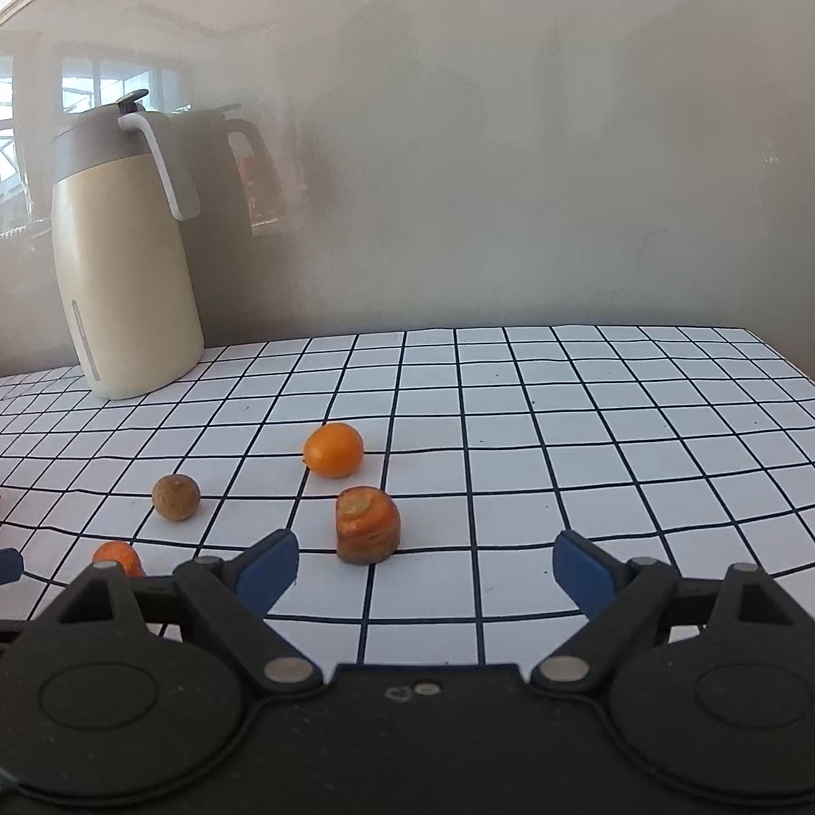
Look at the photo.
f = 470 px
After a pan to centre the brown round fruit near <176, 493> that goes twice as far as needed, on which side of centre does the brown round fruit near <176, 493> end up, right or left?

Right.

With the brown round fruit near <176, 493> in the right hand and the tall cream thermos jug in the left, each pinched across its width, which hand has the larger gap between its fingers, left arm or right arm?

Left arm.

Which way, left or right, would the tall cream thermos jug travel in the picture if someone kicked it straight at the small orange fruit near <333, 451>?

Right.

On which side should I place a label so it stays clear of the tall cream thermos jug, left or right?

Right.

Claim one says the brown round fruit near <176, 493> is the smaller object; claim two says the tall cream thermos jug is the smaller object. Which is wrong, claim two or claim one?

Claim two.

For a person standing where the camera is and facing the same way, which hand, right or left, is nearer to the brown round fruit near <176, 493>?

Left.

